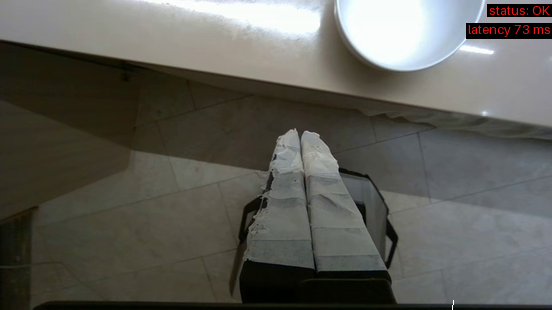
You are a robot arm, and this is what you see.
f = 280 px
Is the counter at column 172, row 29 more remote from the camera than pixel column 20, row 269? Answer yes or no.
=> no
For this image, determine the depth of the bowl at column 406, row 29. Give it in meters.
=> 0.26
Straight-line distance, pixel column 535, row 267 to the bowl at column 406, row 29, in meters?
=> 1.59
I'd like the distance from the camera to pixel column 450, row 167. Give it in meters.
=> 1.22
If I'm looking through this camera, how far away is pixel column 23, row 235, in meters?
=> 1.33
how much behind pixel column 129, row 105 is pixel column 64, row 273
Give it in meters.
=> 0.25
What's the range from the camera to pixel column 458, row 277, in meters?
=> 1.29
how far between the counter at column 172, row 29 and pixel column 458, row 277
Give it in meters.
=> 1.55
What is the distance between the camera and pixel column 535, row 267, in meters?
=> 1.28
